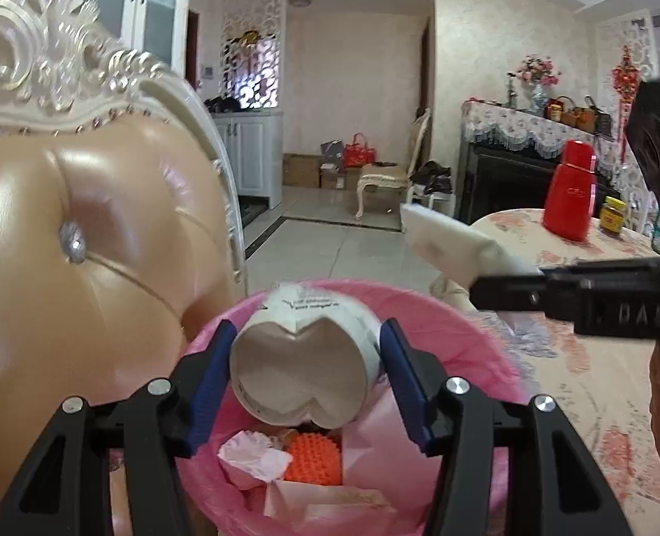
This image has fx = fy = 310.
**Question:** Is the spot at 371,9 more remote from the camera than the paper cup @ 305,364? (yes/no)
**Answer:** yes

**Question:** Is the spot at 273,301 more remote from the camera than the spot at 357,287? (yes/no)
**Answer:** no

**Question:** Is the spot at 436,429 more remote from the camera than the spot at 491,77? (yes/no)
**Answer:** no

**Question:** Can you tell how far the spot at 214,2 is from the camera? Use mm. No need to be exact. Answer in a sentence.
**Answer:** I'd estimate 2276 mm.

